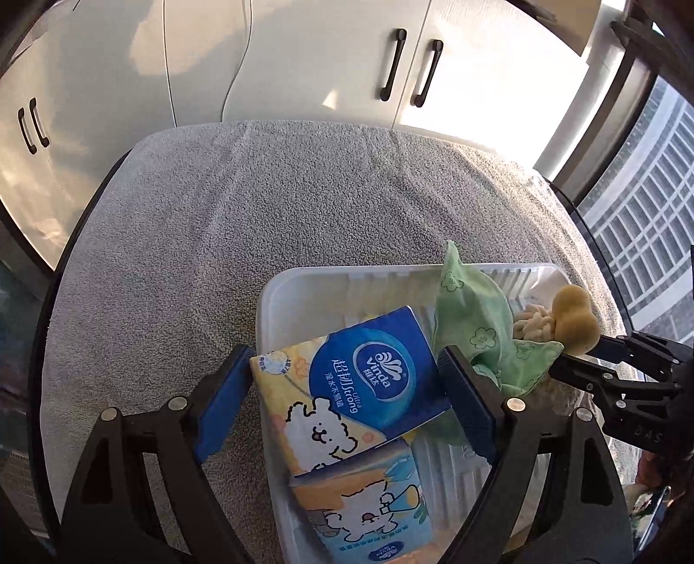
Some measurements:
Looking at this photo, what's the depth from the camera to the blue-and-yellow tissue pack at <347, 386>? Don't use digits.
Ninety-seven millimetres.

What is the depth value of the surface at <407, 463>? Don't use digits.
Ninety millimetres.

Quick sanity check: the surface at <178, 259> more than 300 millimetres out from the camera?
No.

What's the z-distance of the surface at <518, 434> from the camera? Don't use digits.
Fifty-five millimetres.

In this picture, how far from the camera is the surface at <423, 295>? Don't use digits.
One hundred eighty-one millimetres.

